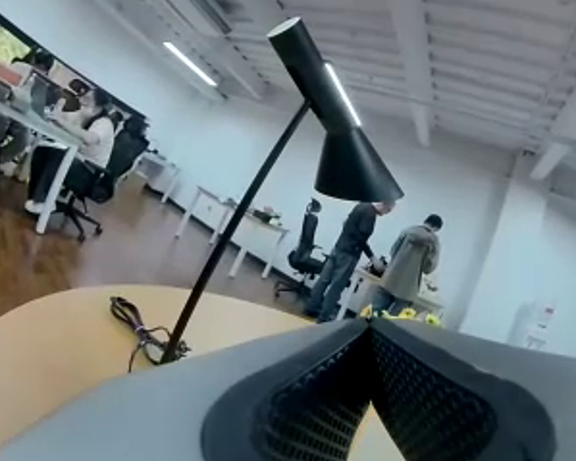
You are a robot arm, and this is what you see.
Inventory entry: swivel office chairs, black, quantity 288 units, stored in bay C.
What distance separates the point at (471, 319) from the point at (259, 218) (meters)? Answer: 2.83 m
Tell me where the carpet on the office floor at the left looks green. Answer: The floor there isn't green carpet; it is brown and looks like wood.
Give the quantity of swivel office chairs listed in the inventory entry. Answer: 288 units
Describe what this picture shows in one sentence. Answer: A tilted view of an office shows a desk lamp on a wooden-toned table in the foreground, with people sitting and standing at desks in the background.
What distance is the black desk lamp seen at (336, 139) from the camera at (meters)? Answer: 0.38 m
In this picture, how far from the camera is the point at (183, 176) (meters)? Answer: 5.13 m
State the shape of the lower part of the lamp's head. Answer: It is shaped like a cone that flares out toward the bottom.
